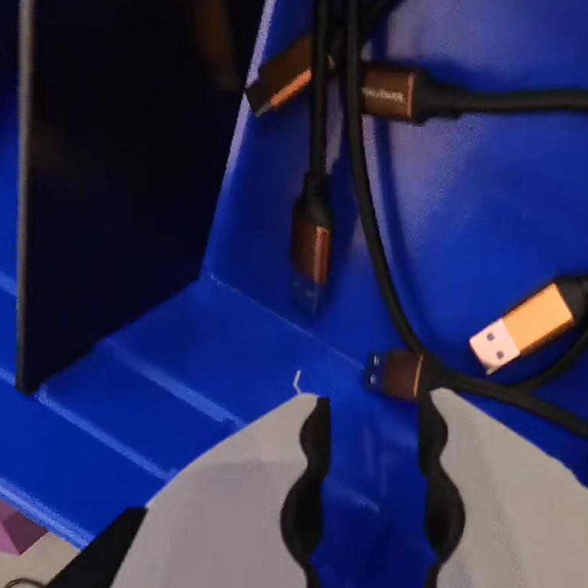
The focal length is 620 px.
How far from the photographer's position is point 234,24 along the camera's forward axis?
0.172 metres

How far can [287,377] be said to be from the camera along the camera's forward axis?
0.636 ft

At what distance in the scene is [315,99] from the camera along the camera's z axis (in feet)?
0.561

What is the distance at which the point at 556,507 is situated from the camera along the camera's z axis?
84 millimetres

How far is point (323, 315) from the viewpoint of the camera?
0.681 ft

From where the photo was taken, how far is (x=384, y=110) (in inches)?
6.50

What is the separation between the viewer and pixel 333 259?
0.654ft
